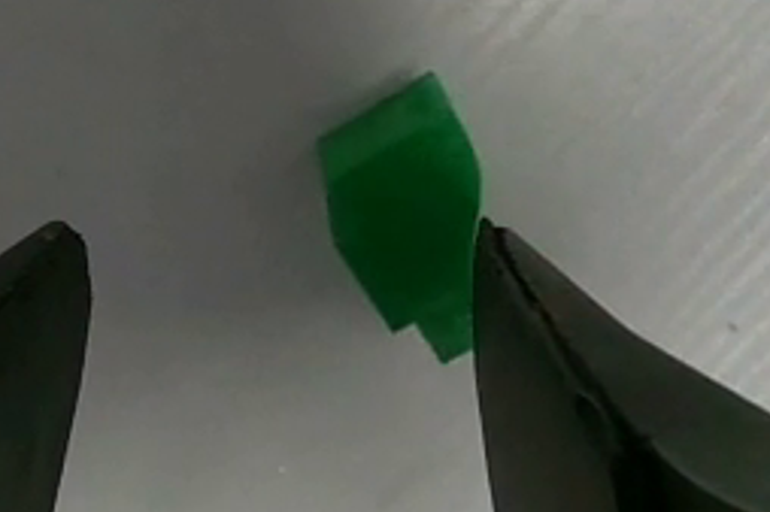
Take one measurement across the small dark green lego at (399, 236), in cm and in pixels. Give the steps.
Real span ≈ 1.9 cm
Edge pixels: (347, 263), (480, 196)
Apparent span = √((480 - 347)² + (263 - 196)²) = 149 px
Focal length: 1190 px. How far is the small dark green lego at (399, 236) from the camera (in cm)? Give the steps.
Depth = focal length × real span / apparent span = 1190 × 1.9 / 149 = 15.2 cm
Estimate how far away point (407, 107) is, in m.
0.16
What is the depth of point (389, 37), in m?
0.16
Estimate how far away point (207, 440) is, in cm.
18.0
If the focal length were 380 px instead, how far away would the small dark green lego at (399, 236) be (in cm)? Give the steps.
Depth = focal length × real span / apparent span = 380 × 1.9 / 149 = 4.8 cm
